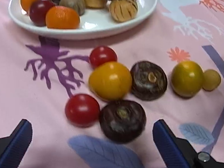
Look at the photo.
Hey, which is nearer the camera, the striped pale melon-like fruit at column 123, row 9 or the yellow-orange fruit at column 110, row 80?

the yellow-orange fruit

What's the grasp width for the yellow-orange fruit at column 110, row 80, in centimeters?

around 3.7 cm

